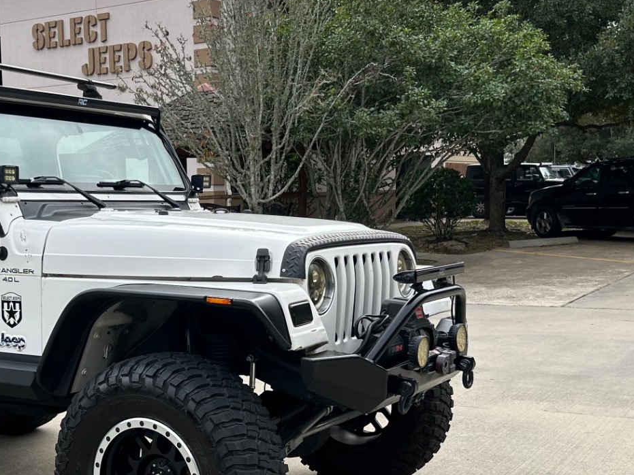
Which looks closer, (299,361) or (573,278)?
(299,361)

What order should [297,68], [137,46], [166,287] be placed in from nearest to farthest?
[166,287] < [297,68] < [137,46]

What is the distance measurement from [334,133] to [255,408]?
10807 millimetres

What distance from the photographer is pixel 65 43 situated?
18747 millimetres

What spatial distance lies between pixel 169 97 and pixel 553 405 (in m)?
9.39

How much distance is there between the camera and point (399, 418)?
463 cm

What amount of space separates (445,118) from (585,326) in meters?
5.29

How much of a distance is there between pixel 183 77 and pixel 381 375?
1140cm

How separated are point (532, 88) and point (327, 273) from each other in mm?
11317

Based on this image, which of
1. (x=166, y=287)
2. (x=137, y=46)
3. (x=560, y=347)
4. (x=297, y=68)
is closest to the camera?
(x=166, y=287)

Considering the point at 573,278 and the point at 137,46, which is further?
the point at 137,46

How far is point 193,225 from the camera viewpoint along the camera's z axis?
12.1 ft

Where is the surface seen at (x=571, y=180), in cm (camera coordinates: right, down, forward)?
(515, -116, 1994)

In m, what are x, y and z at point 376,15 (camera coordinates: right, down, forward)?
(0.84, -3.23, 13.79)

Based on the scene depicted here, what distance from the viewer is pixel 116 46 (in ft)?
59.2

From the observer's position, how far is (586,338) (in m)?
9.33

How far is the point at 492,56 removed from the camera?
14541 mm

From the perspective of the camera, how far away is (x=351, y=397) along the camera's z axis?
3.40 metres

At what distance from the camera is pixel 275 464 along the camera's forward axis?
10.8 ft

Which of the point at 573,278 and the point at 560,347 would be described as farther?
the point at 573,278

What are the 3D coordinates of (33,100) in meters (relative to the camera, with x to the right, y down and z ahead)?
(-1.34, -0.65, 4.28)

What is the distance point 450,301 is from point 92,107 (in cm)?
199

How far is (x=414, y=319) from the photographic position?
3.87 metres
